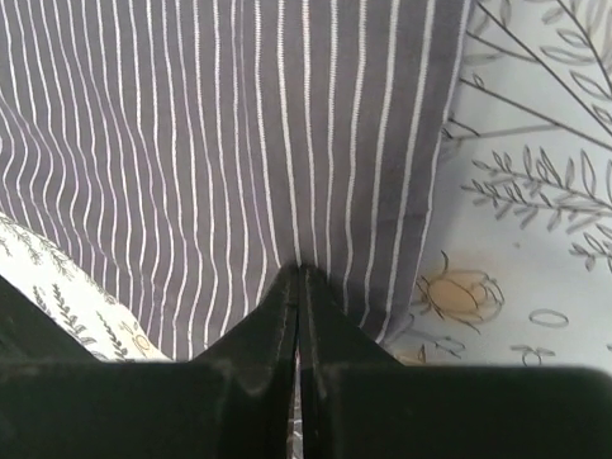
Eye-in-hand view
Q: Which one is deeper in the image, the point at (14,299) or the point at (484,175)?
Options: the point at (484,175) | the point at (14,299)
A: the point at (14,299)
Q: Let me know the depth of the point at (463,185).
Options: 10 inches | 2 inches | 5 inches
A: 5 inches
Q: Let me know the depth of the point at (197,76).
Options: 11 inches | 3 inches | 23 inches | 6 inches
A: 6 inches
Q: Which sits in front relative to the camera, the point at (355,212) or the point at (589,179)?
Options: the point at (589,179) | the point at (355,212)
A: the point at (589,179)
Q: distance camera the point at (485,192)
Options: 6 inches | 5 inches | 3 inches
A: 5 inches
